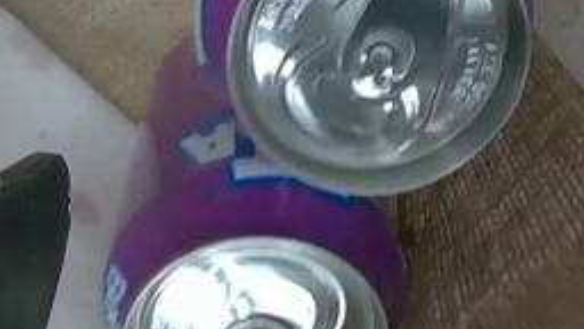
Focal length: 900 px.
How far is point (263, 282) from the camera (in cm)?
17.2
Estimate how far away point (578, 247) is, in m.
0.17
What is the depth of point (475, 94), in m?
0.16
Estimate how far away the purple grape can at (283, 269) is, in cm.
18.4
